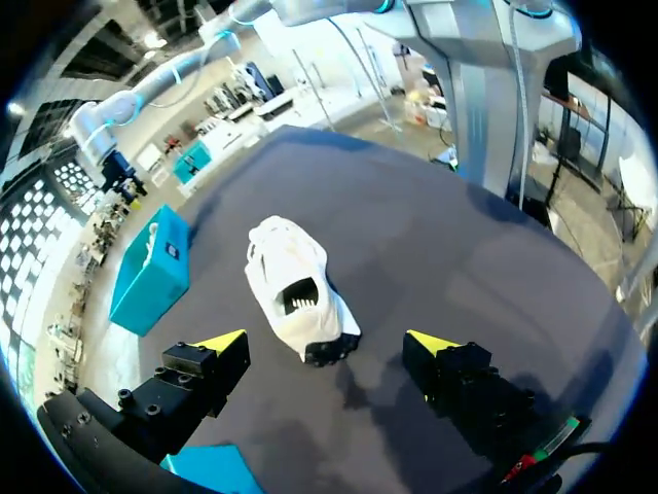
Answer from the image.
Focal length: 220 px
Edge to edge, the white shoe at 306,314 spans 0.091 metres.
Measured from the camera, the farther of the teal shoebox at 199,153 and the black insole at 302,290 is the teal shoebox.
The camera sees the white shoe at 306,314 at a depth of 0.207 metres.
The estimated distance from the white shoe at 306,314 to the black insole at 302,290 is 0.086 metres.
